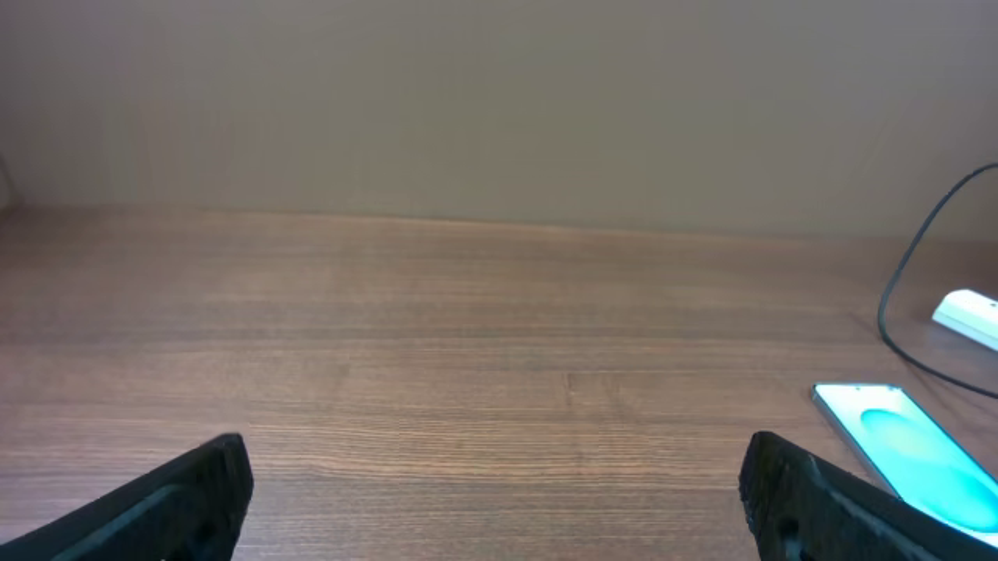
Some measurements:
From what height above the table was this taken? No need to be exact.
10 inches.
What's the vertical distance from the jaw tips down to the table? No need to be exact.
7 inches.
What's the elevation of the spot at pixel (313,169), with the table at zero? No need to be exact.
2 inches.
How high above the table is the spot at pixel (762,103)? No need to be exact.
6 inches.
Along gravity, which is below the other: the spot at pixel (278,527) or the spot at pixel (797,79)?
The spot at pixel (278,527).
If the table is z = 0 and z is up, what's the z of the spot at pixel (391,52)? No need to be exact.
8 inches.
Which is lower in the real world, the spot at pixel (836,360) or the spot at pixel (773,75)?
The spot at pixel (836,360).
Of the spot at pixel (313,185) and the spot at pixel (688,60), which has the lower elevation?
The spot at pixel (313,185).
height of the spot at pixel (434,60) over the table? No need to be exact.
7 inches.
